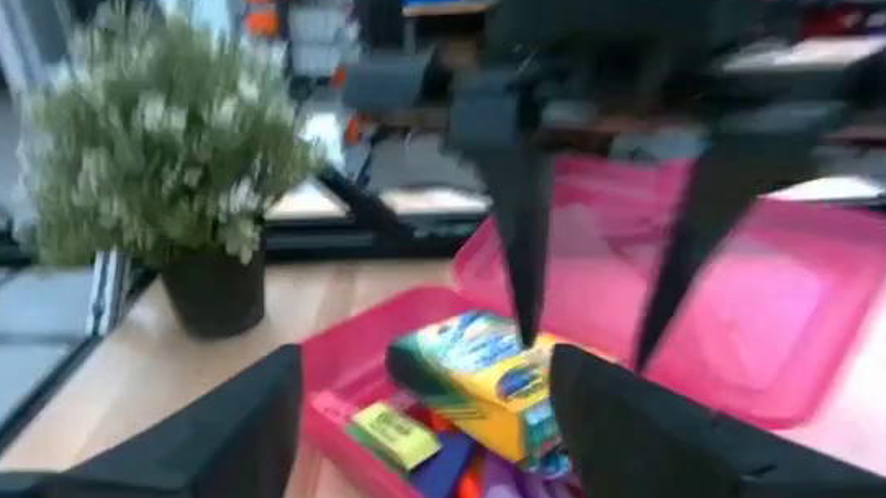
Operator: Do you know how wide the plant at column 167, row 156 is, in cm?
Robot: The plant at column 167, row 156: about 14.9 centimetres.
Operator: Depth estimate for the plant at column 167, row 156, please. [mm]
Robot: Around 287 millimetres.
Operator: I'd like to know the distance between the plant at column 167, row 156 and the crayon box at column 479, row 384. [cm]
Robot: approx 20.1 centimetres
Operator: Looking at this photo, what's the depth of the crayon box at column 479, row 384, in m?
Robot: 0.248 metres, roughly.
